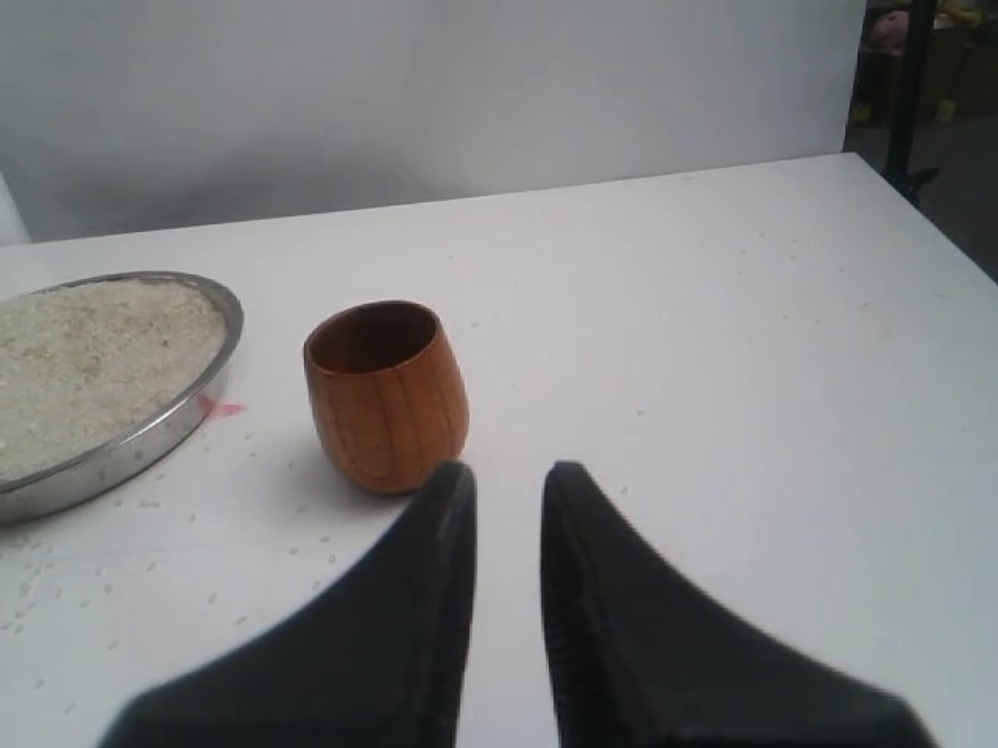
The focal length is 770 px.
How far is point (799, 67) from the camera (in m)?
0.65
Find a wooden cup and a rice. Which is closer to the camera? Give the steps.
Wooden cup: at (385, 388), depth ≈ 34.6 cm
Rice: at (95, 354), depth ≈ 50.9 cm
Compare the depths: 34.6 < 50.9
Closer: wooden cup
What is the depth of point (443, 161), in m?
0.72
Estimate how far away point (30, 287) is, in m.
0.65
